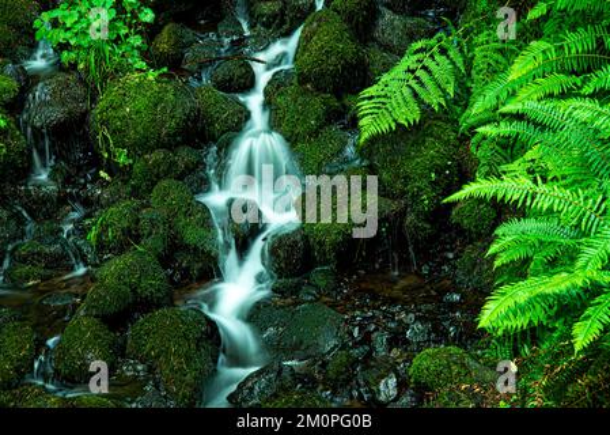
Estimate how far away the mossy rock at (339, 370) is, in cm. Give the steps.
Endpoints: (341, 351), (341, 385)
True size ≈ 28.4 cm
Size in pixels = 385 − 351 = 34 px
Focal length ≈ 600 px
Depth = focal length × true size / size in pixels = 600 × 28.4 / 34 = 501.2 cm
